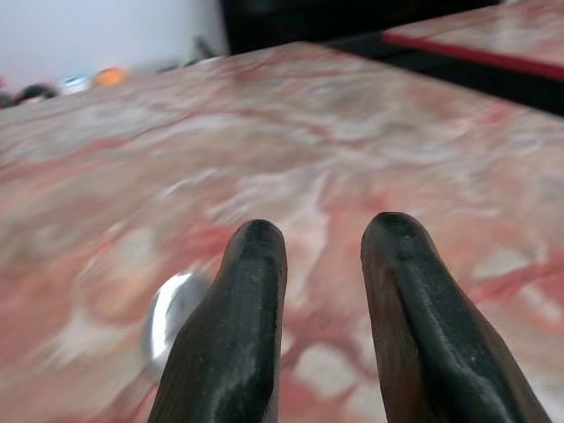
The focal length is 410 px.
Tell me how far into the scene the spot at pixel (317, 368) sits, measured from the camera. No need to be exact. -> about 190 millimetres
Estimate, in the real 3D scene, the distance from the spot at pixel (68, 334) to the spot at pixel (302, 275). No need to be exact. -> about 140 millimetres
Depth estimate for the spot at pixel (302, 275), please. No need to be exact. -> about 246 millimetres
